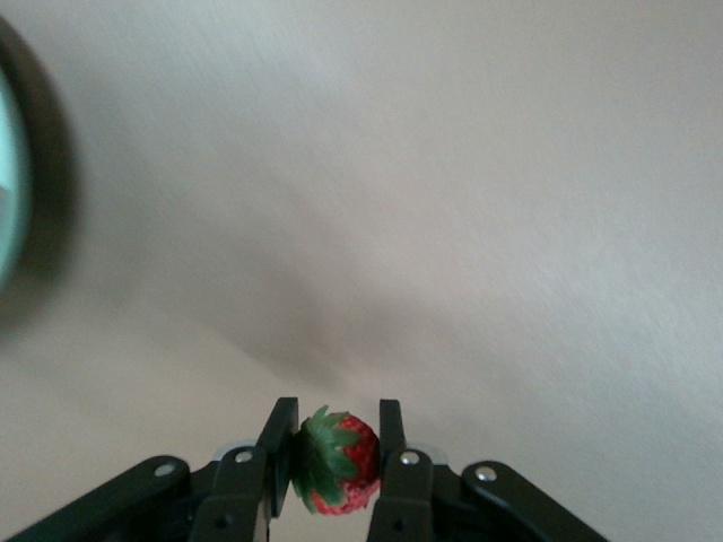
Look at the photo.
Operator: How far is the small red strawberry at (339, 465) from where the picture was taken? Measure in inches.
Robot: About 5.1 in.
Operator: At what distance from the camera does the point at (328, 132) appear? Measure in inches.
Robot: Estimated at 7.6 in.
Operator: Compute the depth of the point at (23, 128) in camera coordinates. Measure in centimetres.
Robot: Roughly 20.4 cm from the viewpoint.
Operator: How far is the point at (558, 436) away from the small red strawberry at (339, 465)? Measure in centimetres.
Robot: I'd say 12.4 cm.
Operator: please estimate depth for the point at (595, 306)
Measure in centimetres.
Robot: 19.3 cm, roughly.
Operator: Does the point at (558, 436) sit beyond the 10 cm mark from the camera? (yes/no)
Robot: yes
